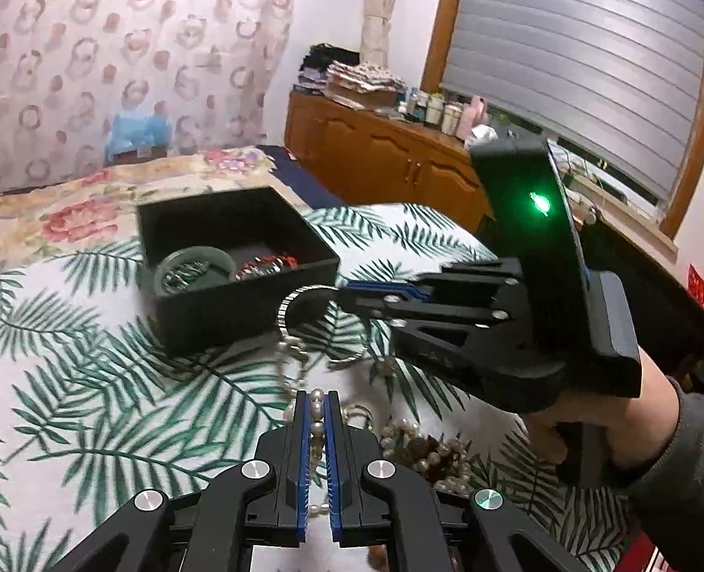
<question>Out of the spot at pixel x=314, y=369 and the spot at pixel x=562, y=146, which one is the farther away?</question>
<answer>It would be the spot at pixel x=562, y=146.</answer>
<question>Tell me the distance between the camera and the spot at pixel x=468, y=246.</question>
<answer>I'd say 44 centimeters.</answer>
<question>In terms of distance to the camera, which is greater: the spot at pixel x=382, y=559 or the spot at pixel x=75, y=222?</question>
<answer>The spot at pixel x=75, y=222, I'd say.</answer>
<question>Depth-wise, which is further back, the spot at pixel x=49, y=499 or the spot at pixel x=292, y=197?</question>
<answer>That would be the spot at pixel x=292, y=197.</answer>
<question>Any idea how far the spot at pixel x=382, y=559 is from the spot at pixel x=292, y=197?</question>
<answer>~112 centimeters</answer>
